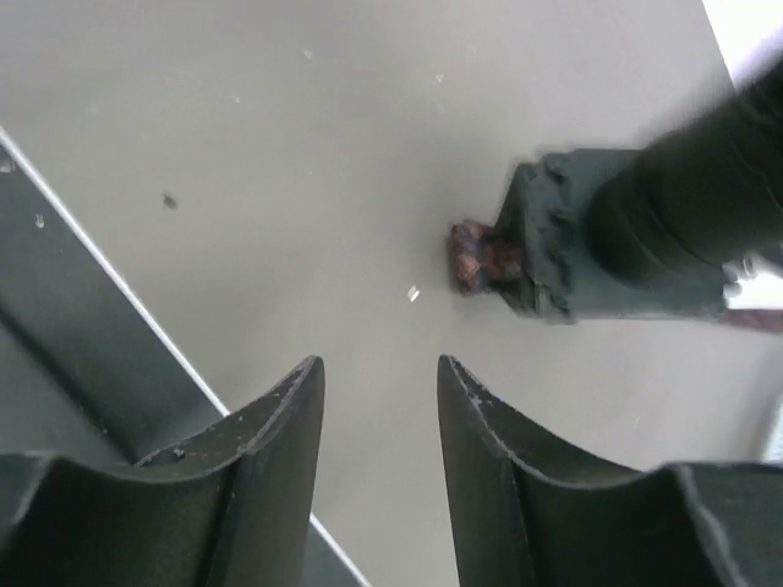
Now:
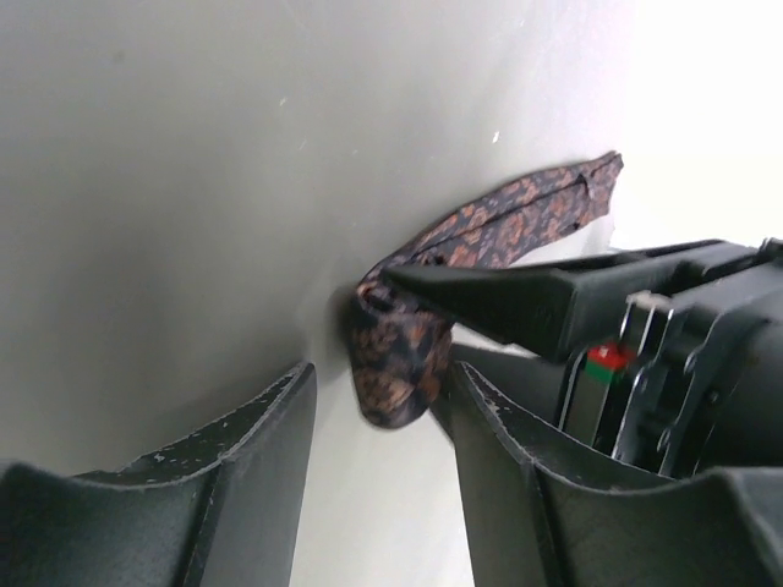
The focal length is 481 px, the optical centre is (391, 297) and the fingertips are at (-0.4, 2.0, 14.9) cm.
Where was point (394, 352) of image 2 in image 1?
[467, 241]
